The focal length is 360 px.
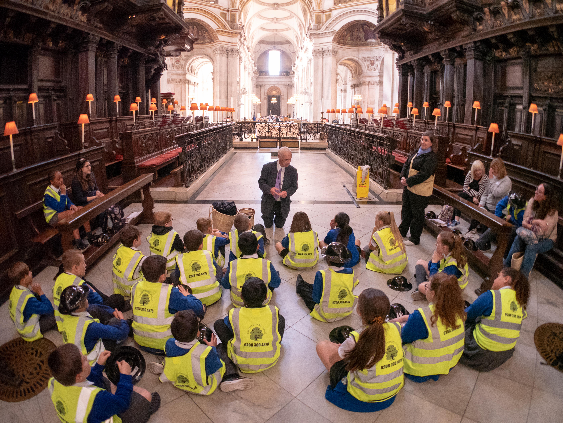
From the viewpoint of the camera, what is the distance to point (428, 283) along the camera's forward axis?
3.27 meters

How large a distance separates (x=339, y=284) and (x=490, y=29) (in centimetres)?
952

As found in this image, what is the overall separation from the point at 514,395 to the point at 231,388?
2062 millimetres

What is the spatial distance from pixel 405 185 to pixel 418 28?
8.84 meters

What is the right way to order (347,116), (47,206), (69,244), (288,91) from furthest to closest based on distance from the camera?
(288,91), (347,116), (47,206), (69,244)

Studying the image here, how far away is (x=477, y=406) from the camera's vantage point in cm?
254

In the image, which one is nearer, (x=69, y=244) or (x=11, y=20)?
(x=69, y=244)

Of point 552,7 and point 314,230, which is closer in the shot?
point 314,230

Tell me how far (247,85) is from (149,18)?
3418 centimetres

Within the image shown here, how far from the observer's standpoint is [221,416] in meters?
2.43

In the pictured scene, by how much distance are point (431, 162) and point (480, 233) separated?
60.1 inches

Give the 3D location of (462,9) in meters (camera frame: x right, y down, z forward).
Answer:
(4.90, -5.46, 9.83)

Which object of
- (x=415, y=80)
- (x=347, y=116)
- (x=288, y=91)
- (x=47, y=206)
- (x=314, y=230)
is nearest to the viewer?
(x=47, y=206)

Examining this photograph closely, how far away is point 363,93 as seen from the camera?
31.4m

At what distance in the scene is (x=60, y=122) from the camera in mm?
9289

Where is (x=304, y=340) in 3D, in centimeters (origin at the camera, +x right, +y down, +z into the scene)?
(21, 116, 326)

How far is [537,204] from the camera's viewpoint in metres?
4.00

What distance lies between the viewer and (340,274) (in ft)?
10.8

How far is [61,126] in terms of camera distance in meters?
8.84

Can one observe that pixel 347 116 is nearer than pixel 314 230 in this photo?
No

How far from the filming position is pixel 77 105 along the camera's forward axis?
9.68m

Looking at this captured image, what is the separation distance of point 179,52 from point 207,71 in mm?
25311

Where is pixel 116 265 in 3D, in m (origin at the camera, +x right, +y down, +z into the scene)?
(-1.68, 0.54, 3.69)
